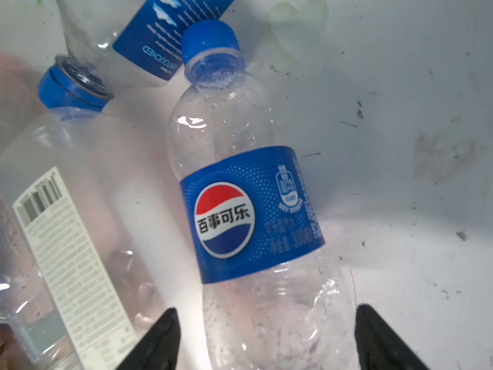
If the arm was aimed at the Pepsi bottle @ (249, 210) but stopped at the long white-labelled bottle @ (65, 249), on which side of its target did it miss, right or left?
left
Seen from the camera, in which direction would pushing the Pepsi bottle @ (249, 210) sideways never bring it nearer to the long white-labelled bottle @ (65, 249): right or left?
right
